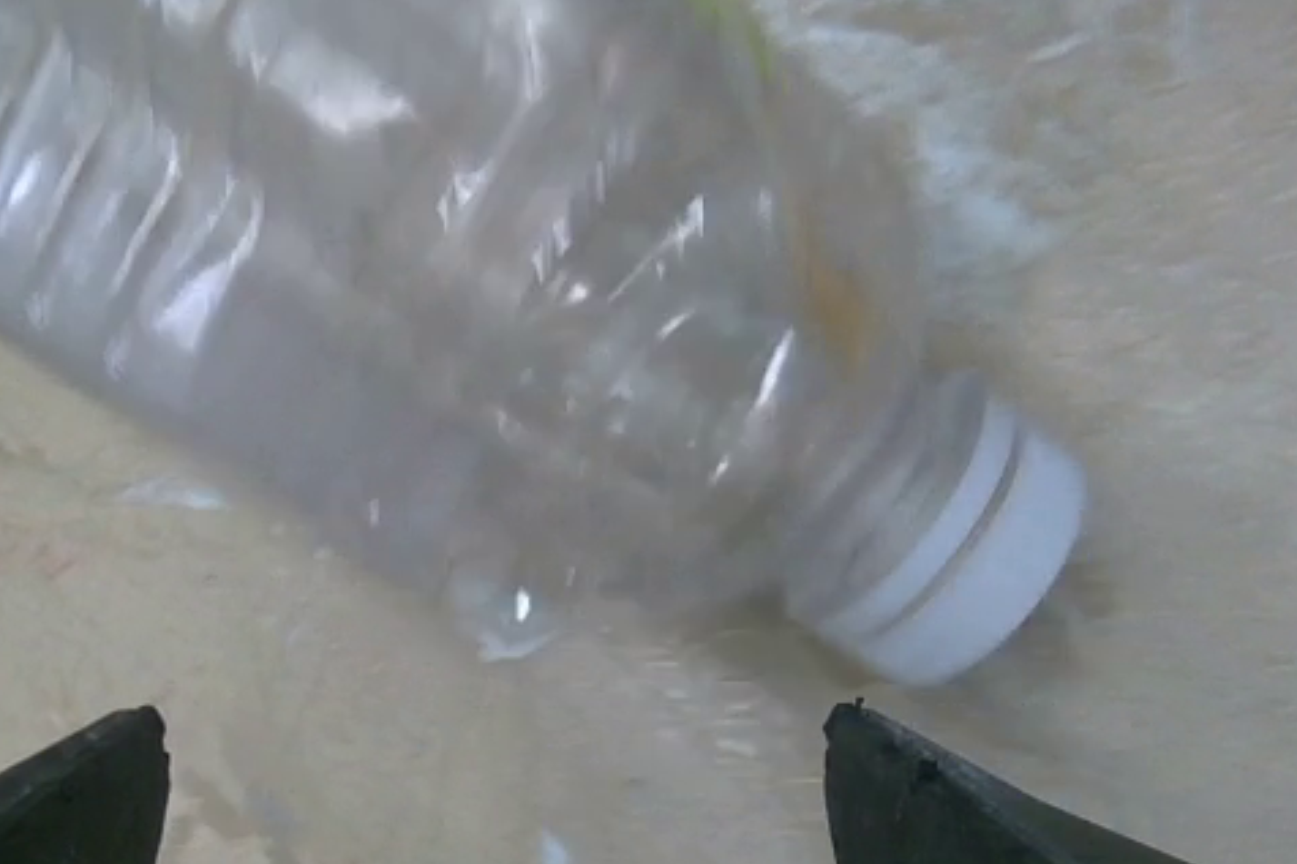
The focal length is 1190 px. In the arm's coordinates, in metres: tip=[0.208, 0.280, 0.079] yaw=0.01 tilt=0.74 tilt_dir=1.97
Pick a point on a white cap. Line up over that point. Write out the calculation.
White cap: at (938, 614)
Spot straight below the gripper: (612, 687)
Offset right in the picture ~ 0.054 m
Offset up in the picture ~ 0.017 m
Picture right, in the arm's axes = (cos(yaw), sin(yaw)) = (cos(0.01), sin(0.01)) = (1.000, 0.010)
Picture up, in the arm's axes = (-sin(yaw), cos(yaw)) = (-0.010, 1.000)
Move = offset right * picture right + offset up * picture up = 0.054 * (1.000, 0.010) + 0.017 * (-0.010, 1.000) = (0.054, 0.018) m
Goal = tip + move = (0.208, 0.280) + (0.054, 0.018) = (0.262, 0.298) m
Distance to move = sqrt(0.054**2 + 0.018**2) = 0.057 m
Already lined up (within 0.02 m)? 0.057 >= 0.02, so no
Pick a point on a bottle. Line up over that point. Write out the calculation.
Bottle: at (401, 192)
Spot straight below the gripper: (612, 687)
Offset right in the picture ~ -0.037 m
Offset up in the picture ~ 0.086 m
Picture right, in the arm's axes = (cos(yaw), sin(yaw)) = (cos(0.01), sin(0.01)) = (1.000, 0.010)
Picture up, in the arm's axes = (-sin(yaw), cos(yaw)) = (-0.010, 1.000)
Move = offset right * picture right + offset up * picture up = -0.037 * (1.000, 0.010) + 0.086 * (-0.010, 1.000) = (-0.038, 0.086) m
Goal = tip + move = (0.208, 0.280) + (-0.038, 0.086) = (0.170, 0.366) m
Distance to move = sqrt((-0.038)**2 + 0.086**2) = 0.094 m
Already lined up (within 0.02 m)? 0.094 >= 0.02, so no
